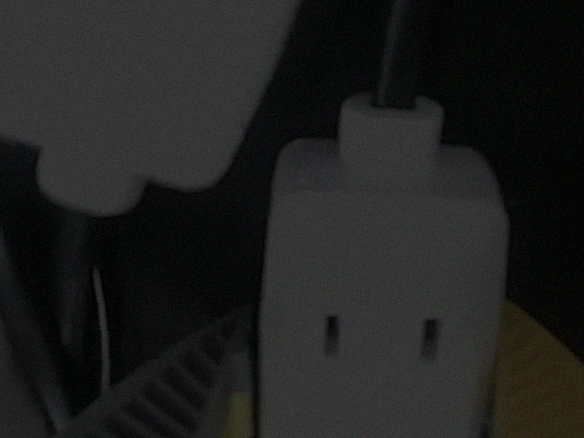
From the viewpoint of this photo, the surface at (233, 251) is 0.114 meters away.
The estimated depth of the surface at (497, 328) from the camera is 0.100 meters.
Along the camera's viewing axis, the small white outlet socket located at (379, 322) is 0.097 meters out.
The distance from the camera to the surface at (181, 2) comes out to 0.076 meters.
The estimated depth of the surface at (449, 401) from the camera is 0.102 meters.
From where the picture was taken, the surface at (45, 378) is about 0.115 meters away.
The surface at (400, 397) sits 0.102 meters from the camera.
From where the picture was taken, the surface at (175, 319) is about 0.120 meters away.
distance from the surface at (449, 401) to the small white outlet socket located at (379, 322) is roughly 0.015 meters
